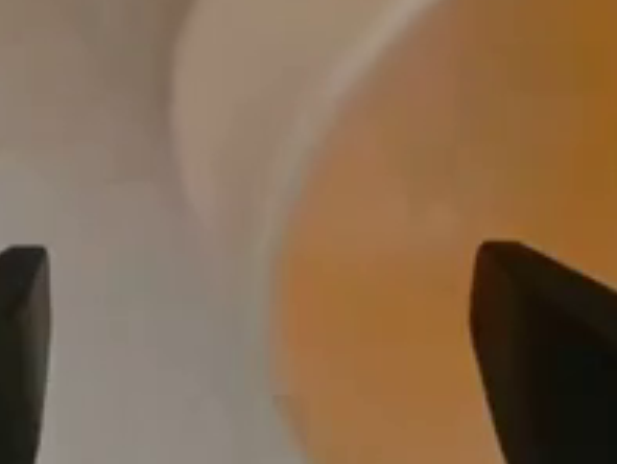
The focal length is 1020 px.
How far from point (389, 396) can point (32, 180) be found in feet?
0.272

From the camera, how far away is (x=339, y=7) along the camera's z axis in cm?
10.9

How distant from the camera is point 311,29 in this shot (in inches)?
4.45

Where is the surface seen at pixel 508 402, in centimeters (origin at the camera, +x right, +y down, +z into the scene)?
(1.8, 1.6, 10.2)

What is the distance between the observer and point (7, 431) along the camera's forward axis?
0.087 meters

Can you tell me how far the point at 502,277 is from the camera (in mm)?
102

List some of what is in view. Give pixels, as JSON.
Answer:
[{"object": "orange handled mug", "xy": [580, 205]}]

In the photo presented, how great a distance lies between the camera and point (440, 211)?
211 millimetres

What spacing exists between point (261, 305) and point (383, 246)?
0.107 metres

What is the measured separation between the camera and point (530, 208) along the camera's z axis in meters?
0.212

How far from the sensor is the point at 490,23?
0.646ft

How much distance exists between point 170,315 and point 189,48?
6.0 cm

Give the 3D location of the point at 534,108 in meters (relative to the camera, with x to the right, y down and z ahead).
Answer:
(0.043, -0.025, 0.204)

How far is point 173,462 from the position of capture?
0.225 meters

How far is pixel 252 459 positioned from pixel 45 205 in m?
0.076
